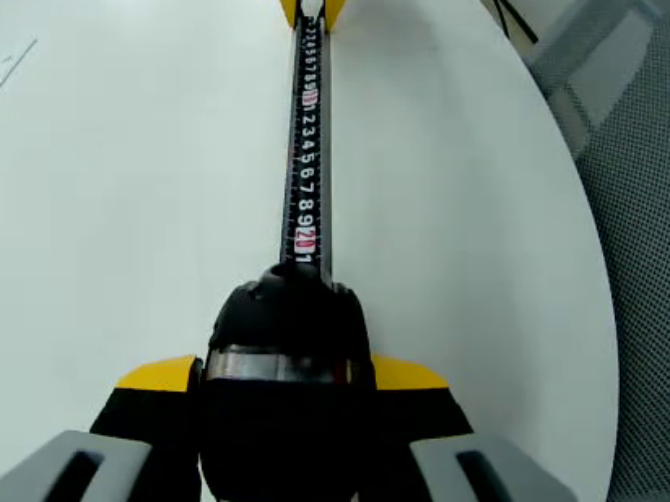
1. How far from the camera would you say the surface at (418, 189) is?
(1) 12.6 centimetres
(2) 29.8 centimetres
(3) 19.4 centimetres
3
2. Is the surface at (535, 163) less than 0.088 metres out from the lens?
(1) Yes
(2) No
2
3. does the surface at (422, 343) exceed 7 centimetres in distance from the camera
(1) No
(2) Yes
2
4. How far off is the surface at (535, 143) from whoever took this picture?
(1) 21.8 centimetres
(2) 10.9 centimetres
1
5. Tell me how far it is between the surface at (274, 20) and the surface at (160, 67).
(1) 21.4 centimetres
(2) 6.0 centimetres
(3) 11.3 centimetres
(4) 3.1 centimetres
3
